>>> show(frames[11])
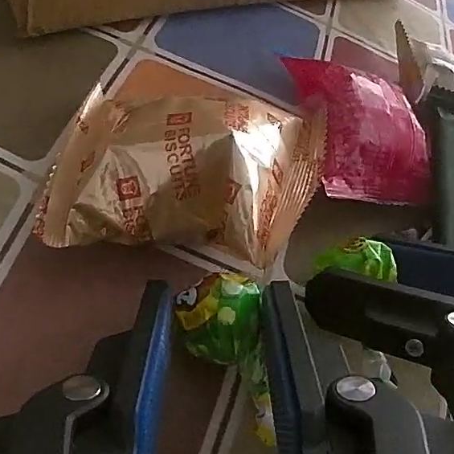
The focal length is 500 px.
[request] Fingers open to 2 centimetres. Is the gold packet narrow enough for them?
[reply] no
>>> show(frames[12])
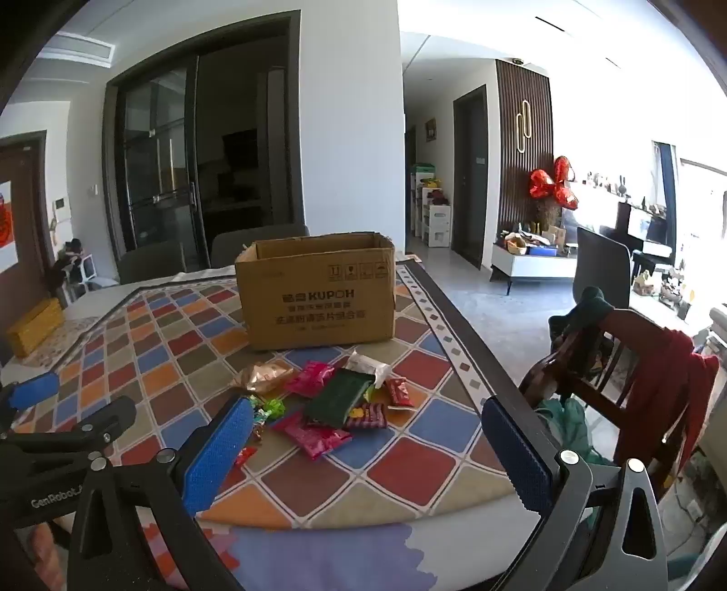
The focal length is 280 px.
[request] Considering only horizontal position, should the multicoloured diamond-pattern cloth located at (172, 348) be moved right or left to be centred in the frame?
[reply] right
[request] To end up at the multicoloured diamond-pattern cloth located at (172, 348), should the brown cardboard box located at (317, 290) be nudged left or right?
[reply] left
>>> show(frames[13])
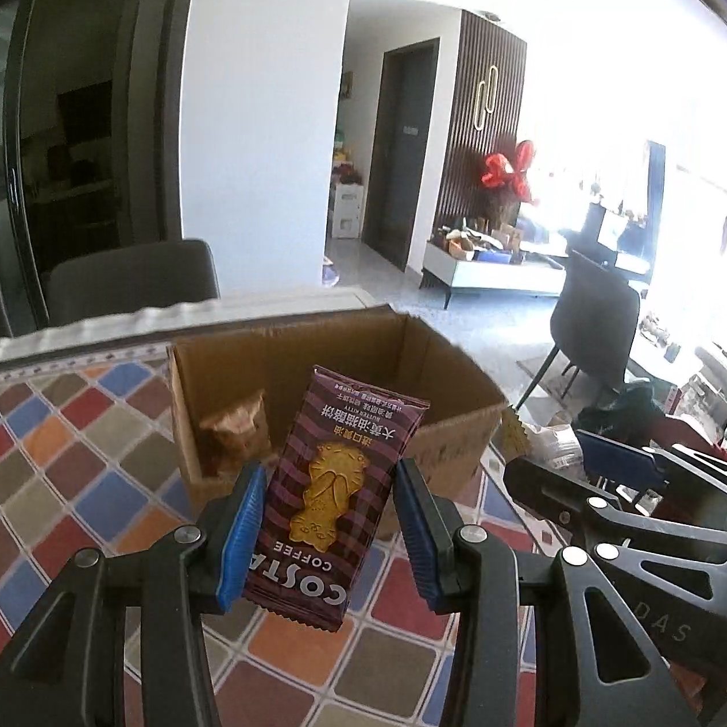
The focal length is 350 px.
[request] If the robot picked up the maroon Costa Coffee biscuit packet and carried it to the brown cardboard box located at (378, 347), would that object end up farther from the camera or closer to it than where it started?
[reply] farther
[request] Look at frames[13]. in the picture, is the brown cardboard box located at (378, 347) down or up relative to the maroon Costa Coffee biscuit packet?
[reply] up
